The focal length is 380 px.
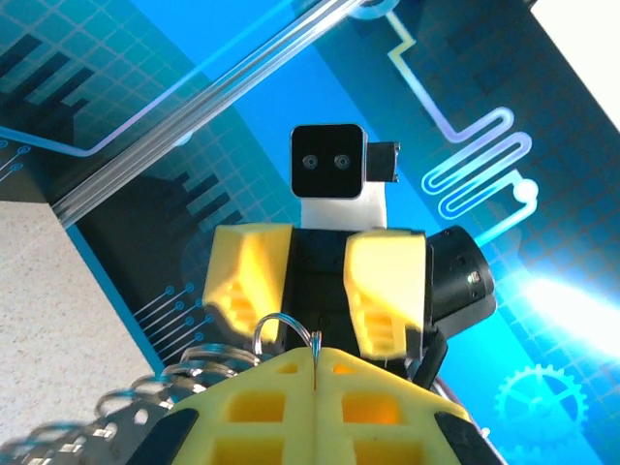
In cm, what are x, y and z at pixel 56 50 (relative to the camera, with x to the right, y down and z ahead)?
(-30.6, -21.8, 45.0)

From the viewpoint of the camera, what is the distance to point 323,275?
203 mm

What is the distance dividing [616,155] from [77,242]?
100.5 centimetres

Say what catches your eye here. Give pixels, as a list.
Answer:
- thin silver ring [316,341]

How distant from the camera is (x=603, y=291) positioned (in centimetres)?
64.2

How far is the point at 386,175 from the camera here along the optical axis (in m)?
0.21

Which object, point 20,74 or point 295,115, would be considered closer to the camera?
point 20,74

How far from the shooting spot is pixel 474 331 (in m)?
0.68

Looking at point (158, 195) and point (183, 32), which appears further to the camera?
point (158, 195)

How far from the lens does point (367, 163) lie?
0.691ft

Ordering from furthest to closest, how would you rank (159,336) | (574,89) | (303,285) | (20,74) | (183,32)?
(159,336)
(574,89)
(183,32)
(20,74)
(303,285)

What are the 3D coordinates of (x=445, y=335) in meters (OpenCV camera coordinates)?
(0.101, 0.078, 0.281)

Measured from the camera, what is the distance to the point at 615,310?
0.64m

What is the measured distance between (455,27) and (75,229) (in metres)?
0.83

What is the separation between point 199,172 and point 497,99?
566 mm

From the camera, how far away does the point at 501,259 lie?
0.67 m

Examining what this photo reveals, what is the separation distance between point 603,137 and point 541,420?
50.6cm

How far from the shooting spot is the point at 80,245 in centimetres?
75.7
